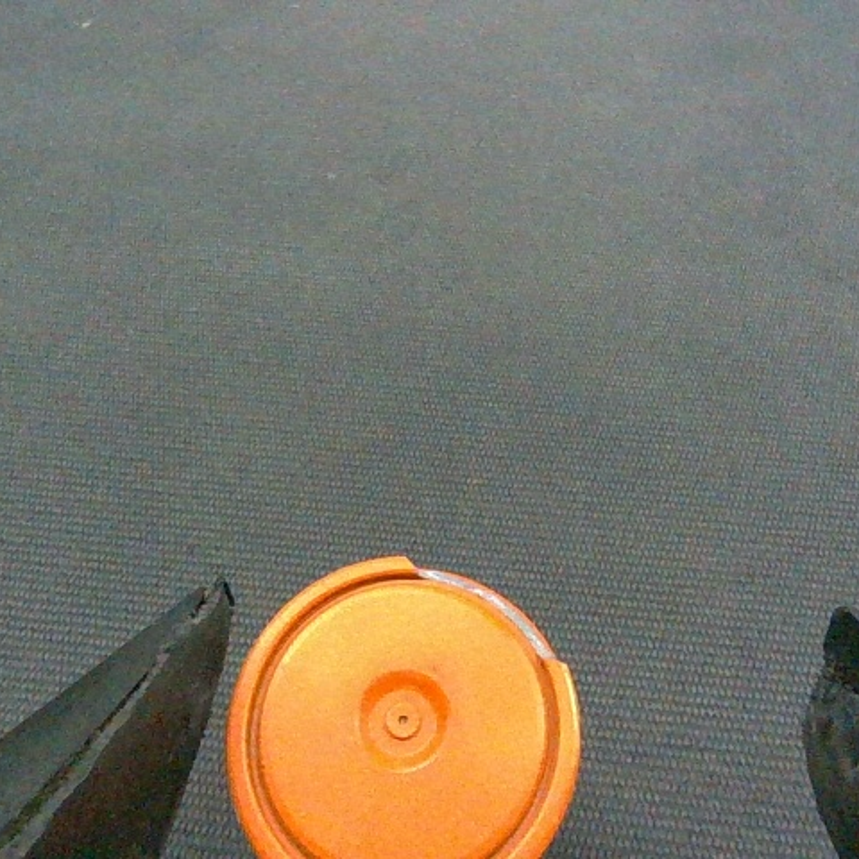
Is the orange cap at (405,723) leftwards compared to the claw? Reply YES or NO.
YES

